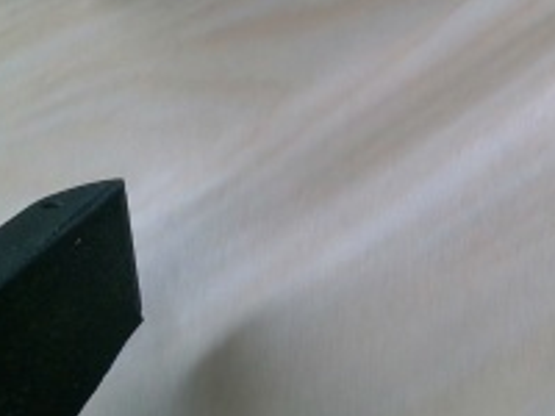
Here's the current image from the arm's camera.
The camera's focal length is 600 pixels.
* **lens-to-point at (x=514, y=131) distance (mm):** 154
* **d(the point at (x=384, y=12), the point at (x=514, y=131)) (mm):** 56
* **straight-line distance the point at (x=206, y=137) to the point at (x=531, y=306) (mm):** 97
* **farther from lens, the point at (x=384, y=12) or the point at (x=531, y=306):** point at (x=384, y=12)
* **front-most of the point at (x=428, y=370), the point at (x=303, y=131):** point at (x=428, y=370)
* **the point at (x=303, y=131) distance from the point at (x=428, y=370) (mm):** 71
* **the point at (x=523, y=56) distance to camera (mm):** 162
* **the point at (x=206, y=137) depth value (mm):** 173
